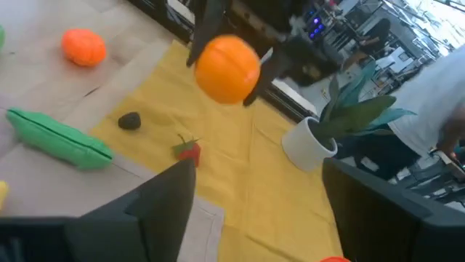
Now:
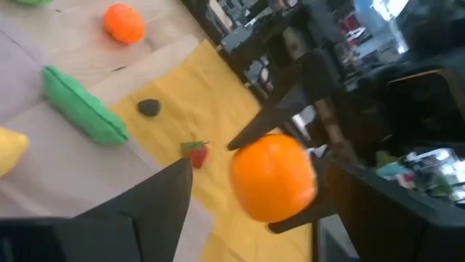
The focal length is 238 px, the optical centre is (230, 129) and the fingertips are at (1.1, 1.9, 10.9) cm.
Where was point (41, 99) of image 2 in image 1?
[16, 142]
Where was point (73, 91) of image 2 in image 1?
[44, 125]
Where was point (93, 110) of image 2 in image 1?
[69, 139]
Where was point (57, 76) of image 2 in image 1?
[23, 115]
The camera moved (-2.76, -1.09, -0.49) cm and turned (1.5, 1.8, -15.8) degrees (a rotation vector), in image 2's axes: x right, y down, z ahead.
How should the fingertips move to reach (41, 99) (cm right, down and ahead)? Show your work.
Same point in image 1: (16, 142)
Lens distortion: small
Corrected for the turn = (16, 142) rotated by (-1.5, -1.8, 15.8) degrees = (6, 87)
Parallax in x = 6 - 41 = -35 px
Pixels from centre = 6 - 230 = -224 px
Depth = (focal length * move right - pixels from centre * move ahead) / parallax = (238 * (-2.76) - (-224) * (-0.49)) / (-35) = (-656.88 - 109.76) / (-35) = -766.64 / (-35) = 21.9 cm
Right of the camera ~ -17.6 cm
Down from the camera ~ -2.9 cm
Offset = (right, down, depth) - fingertips = (-17.6, -2.9, 21.9) - (1.1, 1.9, 10.9) = (-18.7, -4.8, 11.0) cm
Between the fingers? no
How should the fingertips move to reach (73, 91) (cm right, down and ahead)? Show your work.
Same point in image 1: (44, 125)
Lens distortion: small
Corrected for the turn = (44, 125) rotated by (-1.5, -1.8, 15.8) degrees = (40, 78)
Parallax in x = 40 - 73 = -33 px
Pixels from centre = 40 - 230 = -190 px
Depth = (focal length * move right - pixels from centre * move ahead) / parallax = (238 * (-2.76) - (-190) * (-0.49)) / (-33) = (-656.88 - 93.1) / (-33) = -749.98 / (-33) = 22.7 cm
Right of the camera ~ -15.2 cm
Down from the camera ~ -3.7 cm
Offset = (right, down, depth) - fingertips = (-15.2, -3.7, 22.7) - (1.1, 1.9, 10.9) = (-16.3, -5.6, 11.8) cm
Between the fingers? no
